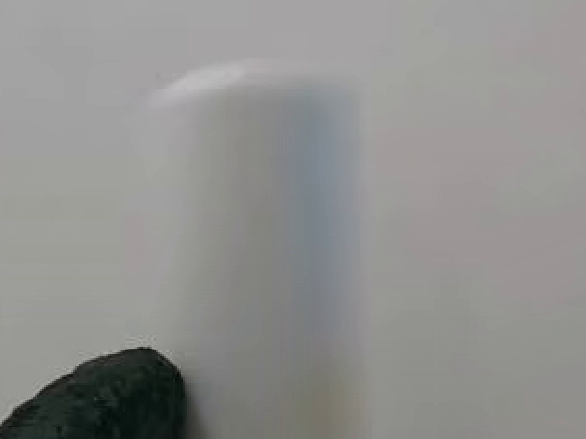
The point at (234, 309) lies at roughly 9.6 cm from the camera.
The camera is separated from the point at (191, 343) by 9.5 cm.
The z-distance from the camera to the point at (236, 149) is 9.7 cm.
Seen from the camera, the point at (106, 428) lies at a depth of 7.7 cm.
